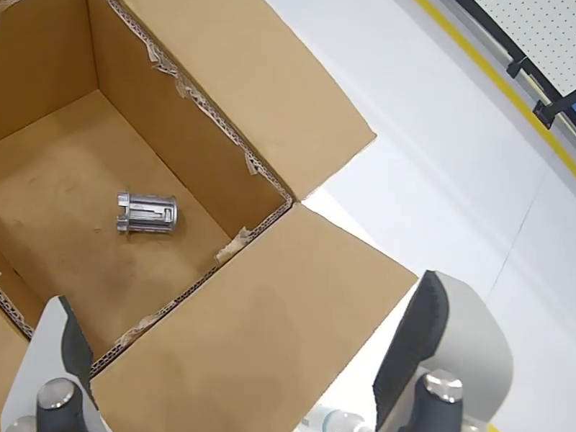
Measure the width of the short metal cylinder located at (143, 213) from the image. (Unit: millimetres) 43 millimetres wide.
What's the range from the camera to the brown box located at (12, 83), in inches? Around 14.1 inches.
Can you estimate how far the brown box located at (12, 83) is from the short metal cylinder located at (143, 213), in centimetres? Approximately 19.5 centimetres.
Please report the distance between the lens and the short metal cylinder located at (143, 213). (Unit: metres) 0.391 metres or so.
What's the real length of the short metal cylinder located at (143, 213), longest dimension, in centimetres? Around 6.3 centimetres, longest side.
